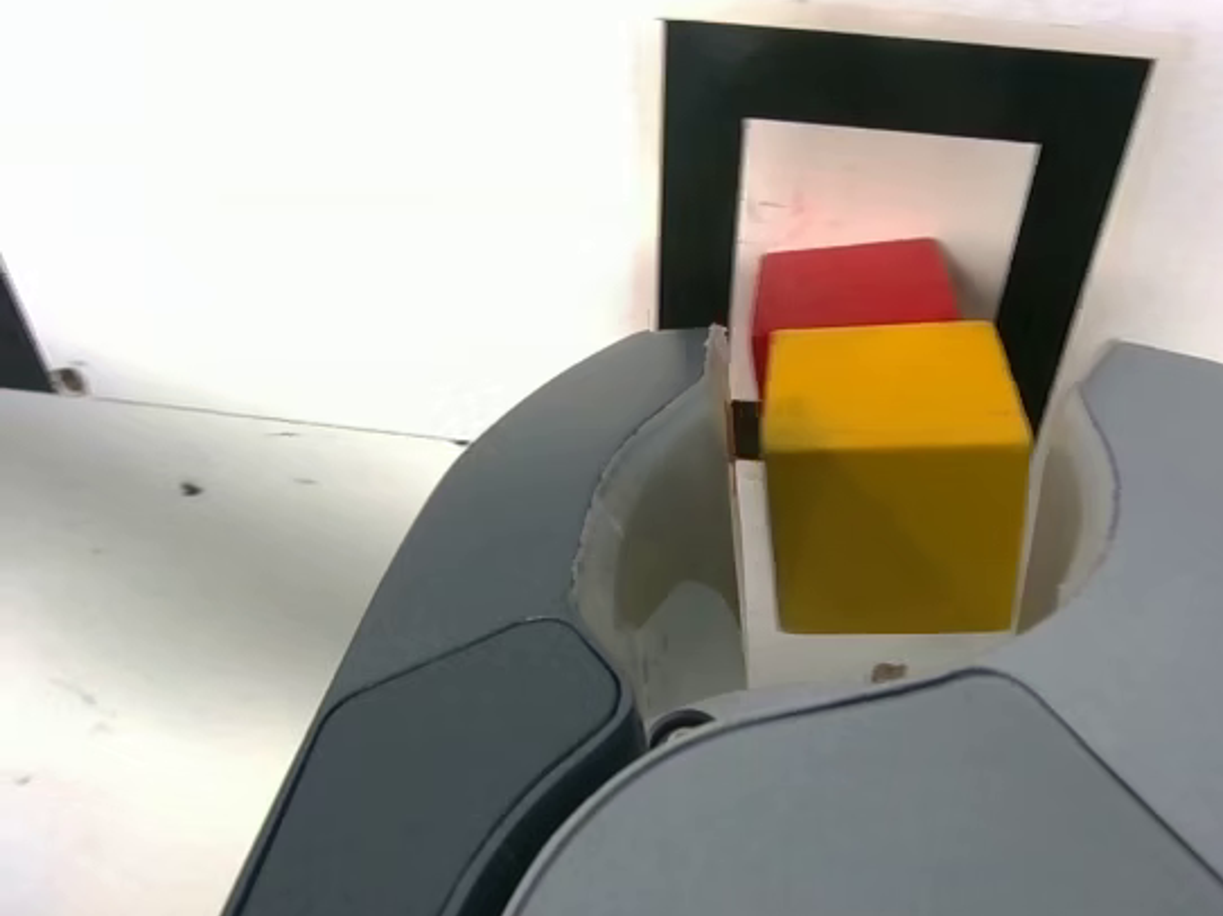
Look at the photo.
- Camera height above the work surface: 19.0cm
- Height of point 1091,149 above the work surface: 0.0cm
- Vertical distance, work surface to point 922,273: 1.6cm
